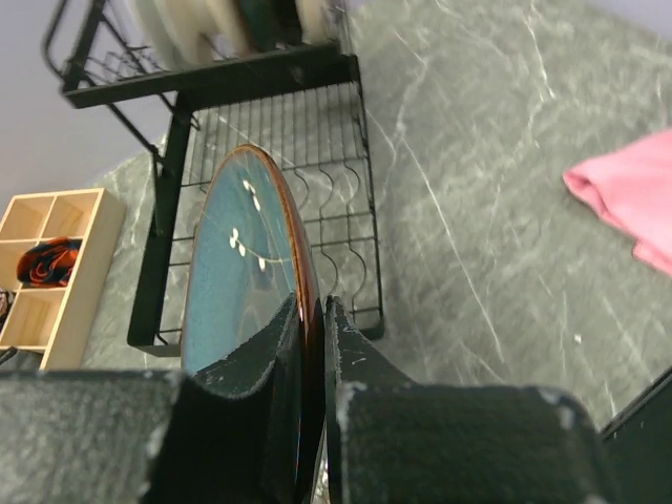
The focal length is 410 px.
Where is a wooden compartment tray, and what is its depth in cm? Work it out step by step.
Position in the image: (49, 320)
Endpoints: (24, 349), (70, 192)
Apparent size = √((70 - 24)² + (349 - 192)²) = 164 px
Real size ≈ 22.7 cm
Distance = focal length · real size / apparent size = 410 · 22.7 / 164 = 56.8 cm
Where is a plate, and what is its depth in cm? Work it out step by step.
Position in the image: (194, 47)
Endpoints: (170, 37), (200, 23)
Apparent size = √((200 - 170)² + (37 - 23)²) = 33 px
Real size ≈ 2.7 cm
Distance = focal length · real size / apparent size = 410 · 2.7 / 33 = 33.5 cm
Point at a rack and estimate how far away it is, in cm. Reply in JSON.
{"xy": [290, 100], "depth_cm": 66.6}
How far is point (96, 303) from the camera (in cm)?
55.8
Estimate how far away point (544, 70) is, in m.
0.60
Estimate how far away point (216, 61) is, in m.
0.35
